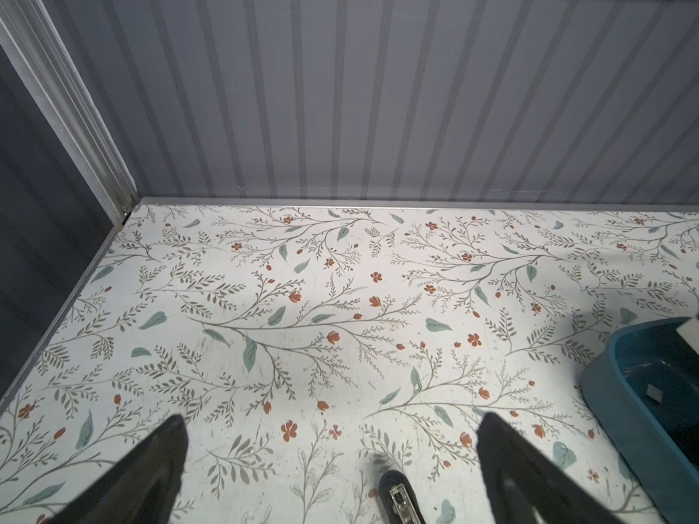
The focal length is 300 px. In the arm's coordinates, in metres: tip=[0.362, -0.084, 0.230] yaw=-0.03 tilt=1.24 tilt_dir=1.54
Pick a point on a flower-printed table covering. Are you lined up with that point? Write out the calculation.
Flower-printed table covering: pixel (332, 335)
Going straight down, the gripper lands at: (325, 519)
Offset right in the picture ≈ 0.008 m
Offset up in the picture ≈ 0.161 m
Picture right, in the arm's axes = (cos(yaw), sin(yaw)) = (cos(-0.03), sin(-0.03)) = (1.000, -0.030)
Picture up, in the arm's axes = (-sin(yaw), cos(yaw)) = (0.030, 1.000)
Move = offset right × picture right + offset up × picture up = 0.008 × (1.000, -0.030) + 0.161 × (0.030, 1.000) = (0.013, 0.161) m
Target = tip + move = (0.362, -0.084) + (0.013, 0.161) = (0.375, 0.077) m
Distance to move = √(0.013² + 0.161²) = 0.162 m
Lined up (within 0.02 m)? 0.162 ≥ 0.02, so no
